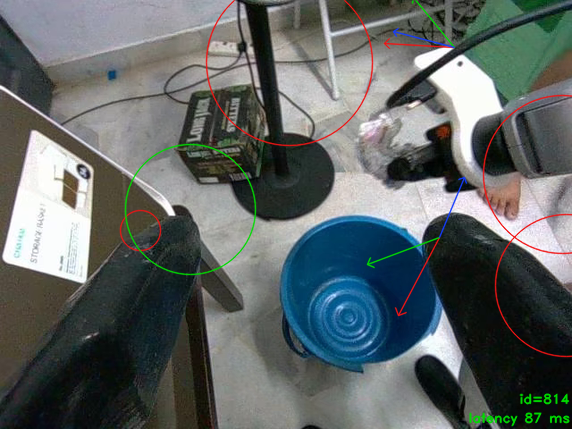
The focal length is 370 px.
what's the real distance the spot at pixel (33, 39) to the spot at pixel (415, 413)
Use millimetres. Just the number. 1462
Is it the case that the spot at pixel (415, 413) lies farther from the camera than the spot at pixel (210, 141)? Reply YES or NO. NO.
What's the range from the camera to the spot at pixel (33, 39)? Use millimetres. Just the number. 1117
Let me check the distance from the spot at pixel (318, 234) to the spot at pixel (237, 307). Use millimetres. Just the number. 296
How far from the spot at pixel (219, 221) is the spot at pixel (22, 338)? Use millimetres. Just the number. 792
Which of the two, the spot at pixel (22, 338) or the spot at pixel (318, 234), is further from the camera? spot at pixel (318, 234)
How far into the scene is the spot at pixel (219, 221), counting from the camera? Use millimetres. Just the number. 964
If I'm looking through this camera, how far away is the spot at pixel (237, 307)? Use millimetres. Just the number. 844
